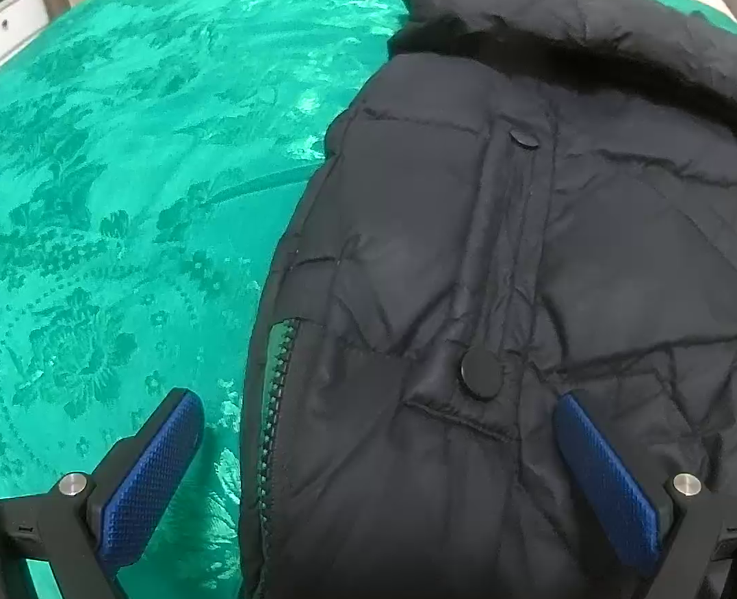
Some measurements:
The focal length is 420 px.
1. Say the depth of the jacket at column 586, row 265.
12.2 centimetres.
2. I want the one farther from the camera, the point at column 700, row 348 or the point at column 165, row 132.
The point at column 165, row 132.
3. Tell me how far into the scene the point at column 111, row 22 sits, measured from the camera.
36.6 centimetres.
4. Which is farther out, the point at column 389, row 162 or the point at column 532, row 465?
The point at column 389, row 162.
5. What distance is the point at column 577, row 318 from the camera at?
11.3 centimetres.
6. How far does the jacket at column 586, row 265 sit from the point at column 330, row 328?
8.1 centimetres.
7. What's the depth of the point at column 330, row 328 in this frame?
10.8 centimetres.
